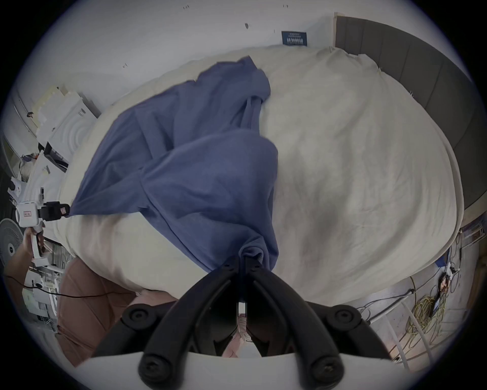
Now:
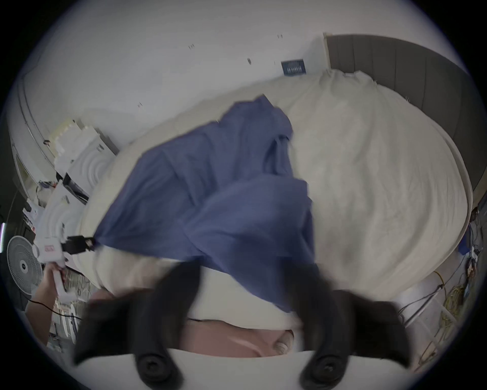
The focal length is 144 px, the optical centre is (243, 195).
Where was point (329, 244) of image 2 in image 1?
[286, 226]
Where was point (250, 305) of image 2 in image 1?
[190, 282]
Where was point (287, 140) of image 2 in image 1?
[260, 102]
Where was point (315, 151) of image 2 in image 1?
[290, 117]
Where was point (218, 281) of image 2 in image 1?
[161, 251]
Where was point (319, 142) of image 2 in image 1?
[298, 108]
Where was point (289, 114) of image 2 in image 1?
[270, 76]
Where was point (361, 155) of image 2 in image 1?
[345, 130]
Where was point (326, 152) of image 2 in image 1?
[304, 120]
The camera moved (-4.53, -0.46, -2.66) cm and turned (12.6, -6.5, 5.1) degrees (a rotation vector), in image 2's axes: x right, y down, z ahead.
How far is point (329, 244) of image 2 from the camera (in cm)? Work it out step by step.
In image 1: (286, 226)
Lens distortion: too large to triangulate
Depth by eye ≈ 15.6 cm
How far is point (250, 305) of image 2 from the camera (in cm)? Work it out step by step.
In image 1: (190, 282)
Lens distortion: too large to triangulate
Depth by eye ≈ 14.7 cm
